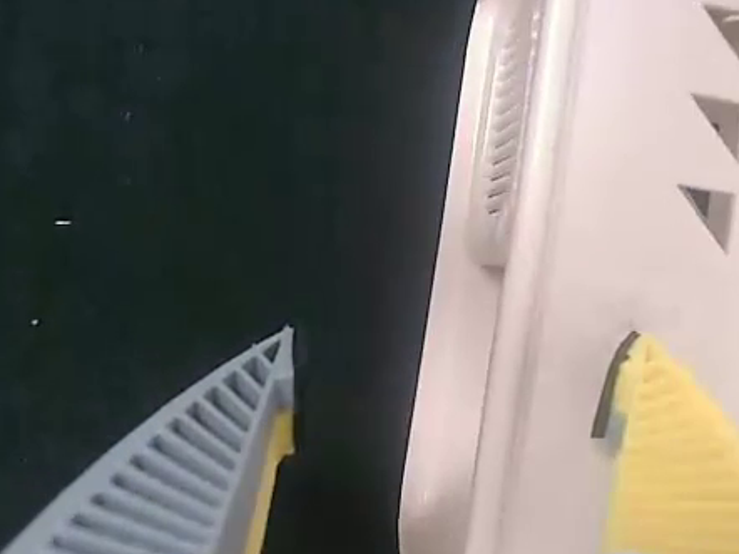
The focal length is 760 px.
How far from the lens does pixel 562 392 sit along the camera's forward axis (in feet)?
0.413

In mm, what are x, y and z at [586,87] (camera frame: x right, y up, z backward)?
(36, 32, -126)

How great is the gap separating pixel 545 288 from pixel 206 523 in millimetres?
66

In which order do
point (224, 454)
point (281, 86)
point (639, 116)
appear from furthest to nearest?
1. point (281, 86)
2. point (639, 116)
3. point (224, 454)

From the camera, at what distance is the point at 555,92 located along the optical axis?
0.125 meters

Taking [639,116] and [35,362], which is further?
[35,362]

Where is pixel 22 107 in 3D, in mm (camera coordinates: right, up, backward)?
(-87, 42, -191)

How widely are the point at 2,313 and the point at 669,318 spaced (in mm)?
155

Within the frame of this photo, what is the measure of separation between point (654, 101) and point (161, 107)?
0.388ft

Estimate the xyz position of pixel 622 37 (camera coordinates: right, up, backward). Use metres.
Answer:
(0.043, 0.041, -0.127)

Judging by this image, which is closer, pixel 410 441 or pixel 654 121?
pixel 654 121

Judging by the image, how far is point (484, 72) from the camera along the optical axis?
192 millimetres

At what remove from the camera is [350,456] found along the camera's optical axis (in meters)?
0.191

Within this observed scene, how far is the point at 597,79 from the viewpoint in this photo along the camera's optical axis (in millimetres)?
126

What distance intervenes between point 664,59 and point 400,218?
0.260 feet

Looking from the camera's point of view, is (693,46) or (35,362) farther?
(35,362)

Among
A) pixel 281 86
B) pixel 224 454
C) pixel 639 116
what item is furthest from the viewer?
pixel 281 86

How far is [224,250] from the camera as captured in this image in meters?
0.190

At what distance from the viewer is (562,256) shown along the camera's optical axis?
0.412 ft

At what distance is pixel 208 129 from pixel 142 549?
0.124 meters

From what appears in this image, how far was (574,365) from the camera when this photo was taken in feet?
0.413

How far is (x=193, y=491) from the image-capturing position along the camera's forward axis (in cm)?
9.5

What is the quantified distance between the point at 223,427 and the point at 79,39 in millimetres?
126
